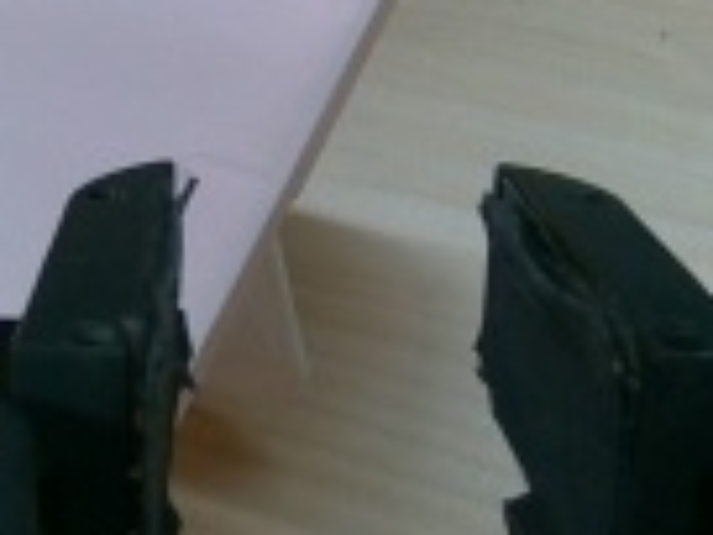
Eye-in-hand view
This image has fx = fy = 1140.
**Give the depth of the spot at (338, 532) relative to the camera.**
approximately 0.253 metres

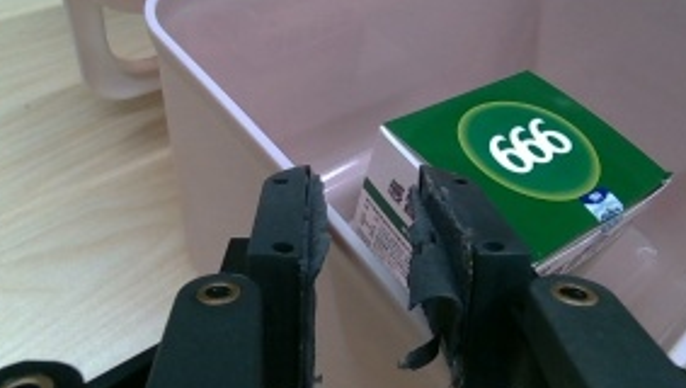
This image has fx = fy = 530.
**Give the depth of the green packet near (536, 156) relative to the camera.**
approximately 0.197 metres

